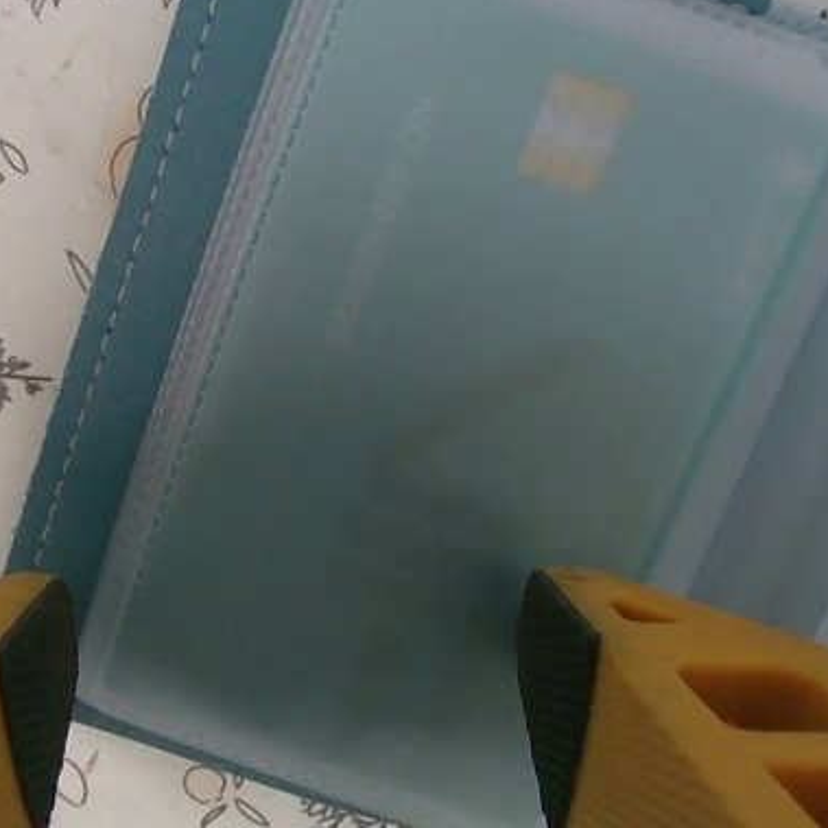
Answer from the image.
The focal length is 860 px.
Can you tell me the distance from the gripper's fingers to the open card holder seen at 468,282 (centimetres)? 4.1 centimeters
